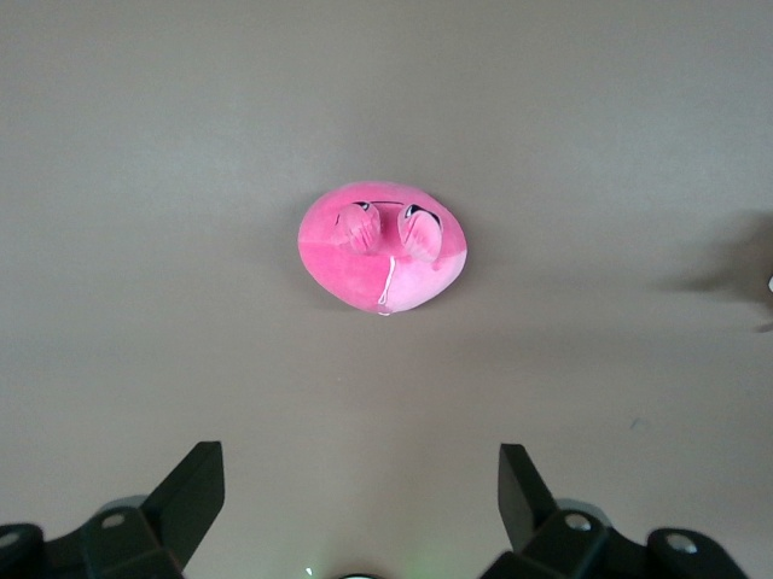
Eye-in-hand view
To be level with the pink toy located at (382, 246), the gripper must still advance 0.322 m.
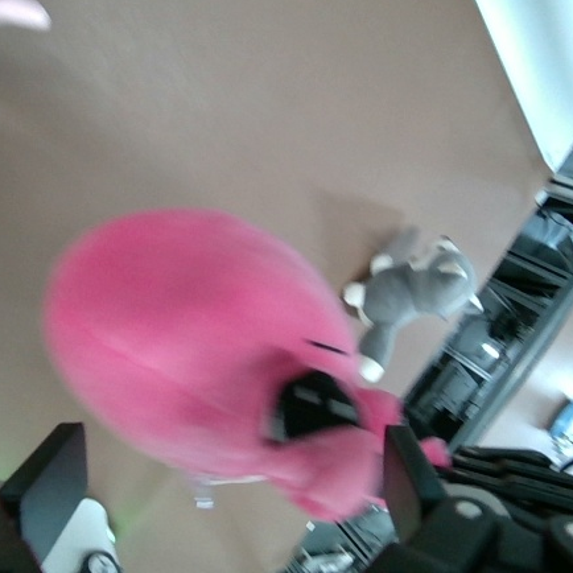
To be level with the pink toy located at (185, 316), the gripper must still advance 0.090 m.
